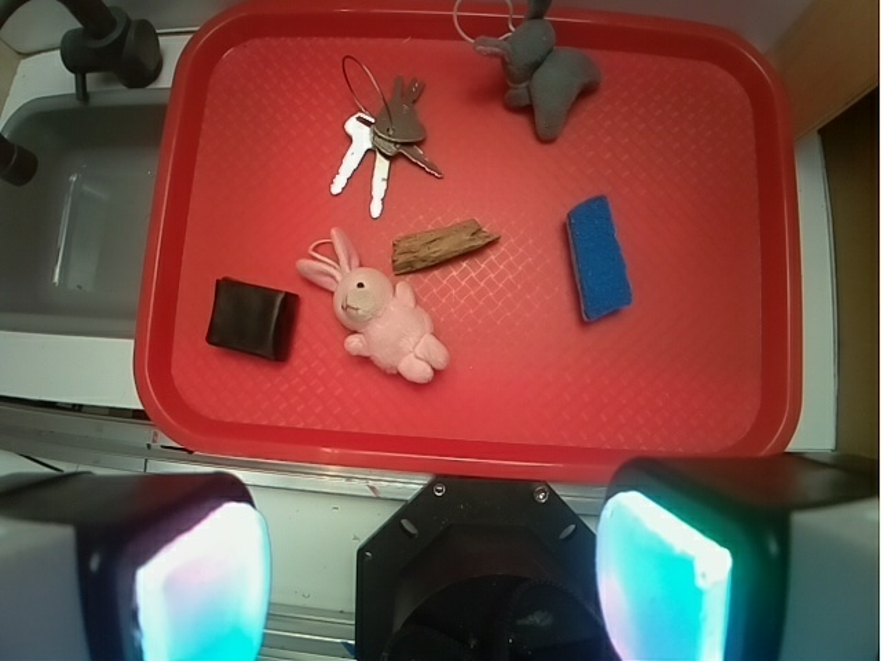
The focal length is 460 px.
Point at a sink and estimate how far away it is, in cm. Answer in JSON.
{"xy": [68, 233], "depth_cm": 30.7}
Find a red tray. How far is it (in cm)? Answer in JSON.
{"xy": [688, 413], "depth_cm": 28.2}
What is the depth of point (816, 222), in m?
0.291
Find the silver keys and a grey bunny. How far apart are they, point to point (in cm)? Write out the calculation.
Silver keys: pixel (381, 138), depth: about 29.4 cm
Grey bunny: pixel (544, 76), depth: about 27.3 cm
Offset in the image plane: about 10.6 cm
Depth offset = 29.4 - 27.3 = 2.1 cm
Total distance = sqrt(offset in the image plane^2 + depth offset^2) = sqrt(10.6^2 + 2.1^2) = 10.8 cm
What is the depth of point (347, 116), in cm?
30.0
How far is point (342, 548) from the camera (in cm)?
28.1
